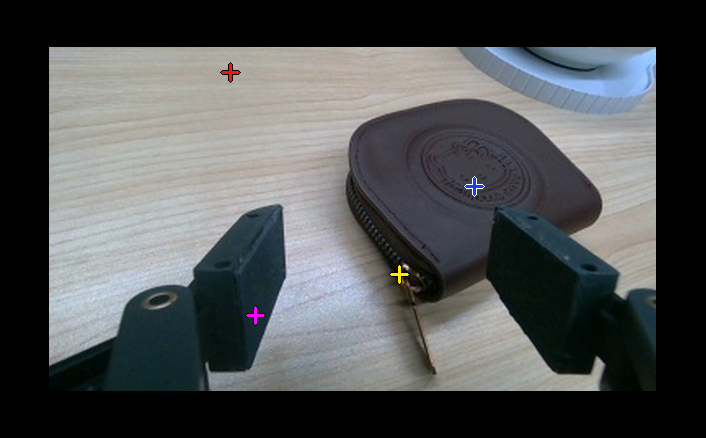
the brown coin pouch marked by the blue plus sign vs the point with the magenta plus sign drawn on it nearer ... point with the magenta plus sign drawn on it
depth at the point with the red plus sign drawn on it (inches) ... 8
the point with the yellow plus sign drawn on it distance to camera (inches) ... 6
